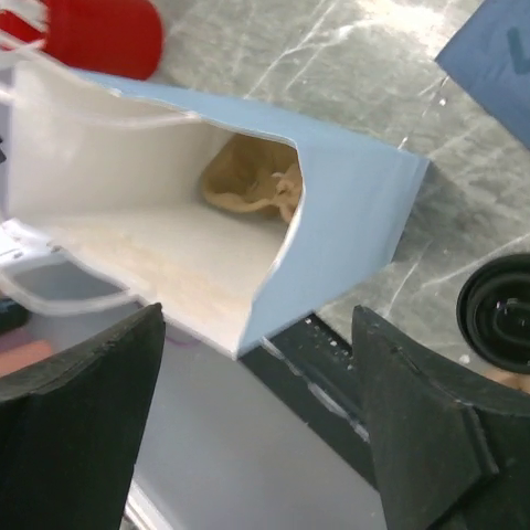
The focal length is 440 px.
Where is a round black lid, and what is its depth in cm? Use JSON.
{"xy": [526, 309], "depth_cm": 29.4}
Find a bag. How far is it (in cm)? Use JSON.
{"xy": [104, 179], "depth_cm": 35.2}
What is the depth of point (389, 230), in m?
0.38
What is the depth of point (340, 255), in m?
0.28
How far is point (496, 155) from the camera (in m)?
0.38
